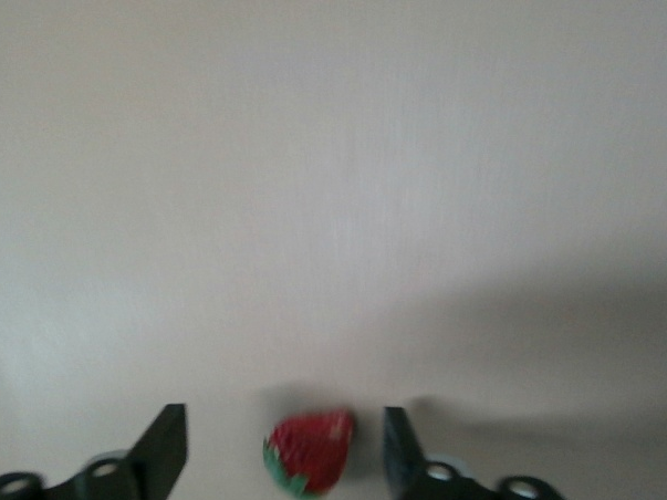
wrist cam up-down from the tool axis to the red strawberry = 0.5 inches down
fingertip-to-red strawberry lateral offset = 0.3 inches to the right
